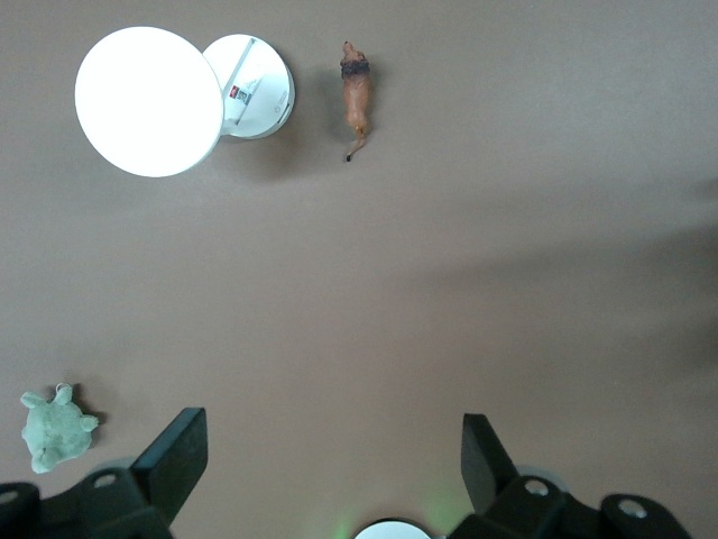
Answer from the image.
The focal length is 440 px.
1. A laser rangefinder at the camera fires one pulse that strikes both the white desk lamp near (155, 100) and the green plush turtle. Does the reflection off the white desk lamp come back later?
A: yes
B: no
B: no
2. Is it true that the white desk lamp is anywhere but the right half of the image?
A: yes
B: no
A: yes
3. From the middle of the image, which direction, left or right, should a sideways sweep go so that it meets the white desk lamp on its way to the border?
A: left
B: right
A: left
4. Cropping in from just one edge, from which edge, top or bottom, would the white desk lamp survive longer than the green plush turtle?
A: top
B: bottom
B: bottom
